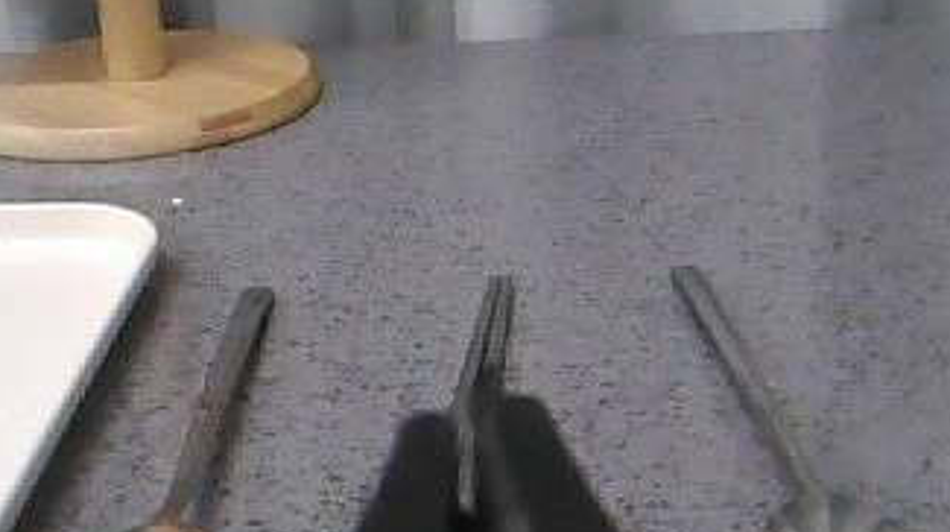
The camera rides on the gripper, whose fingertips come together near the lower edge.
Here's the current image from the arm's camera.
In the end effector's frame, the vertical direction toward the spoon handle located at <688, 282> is down.
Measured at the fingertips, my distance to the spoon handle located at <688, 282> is 29.8 cm.
